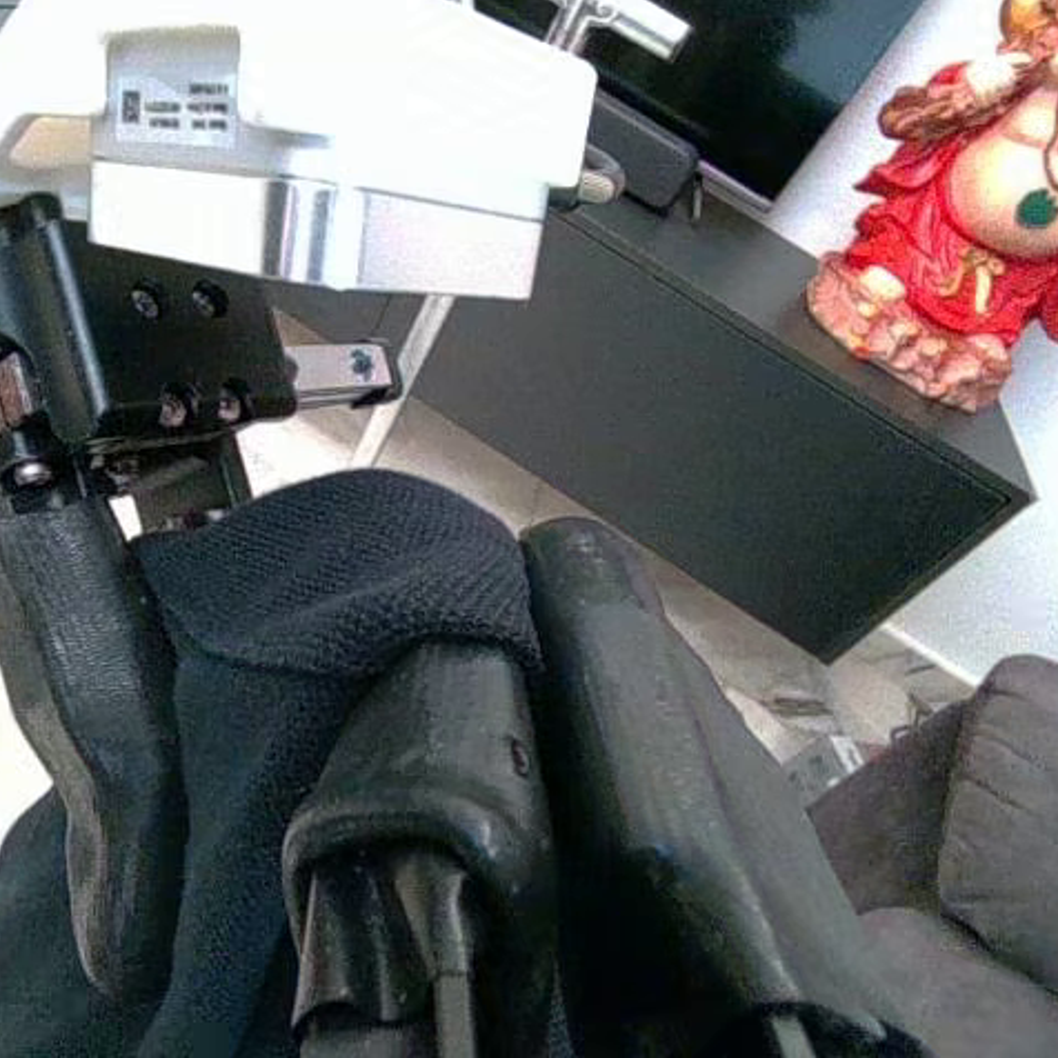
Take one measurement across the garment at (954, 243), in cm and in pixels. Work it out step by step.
Actual size ≈ 25.4 cm
Edge pixels: (876, 167), (1030, 318)
Size in the image = sqrt((1030 - 876)^2 + (318 - 167)^2) = 216 px
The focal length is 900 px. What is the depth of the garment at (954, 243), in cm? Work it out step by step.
Distance from the camera = focal length * actual size / size in the image = 900 * 25.4 / 216 = 105.8 cm
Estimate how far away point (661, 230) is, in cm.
106.5
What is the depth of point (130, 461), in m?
0.13
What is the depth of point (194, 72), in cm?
8.2
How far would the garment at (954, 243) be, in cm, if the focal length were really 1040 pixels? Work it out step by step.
Distance from the camera = focal length * actual size / size in the image = 1040 * 25.4 / 216 = 122.3 cm
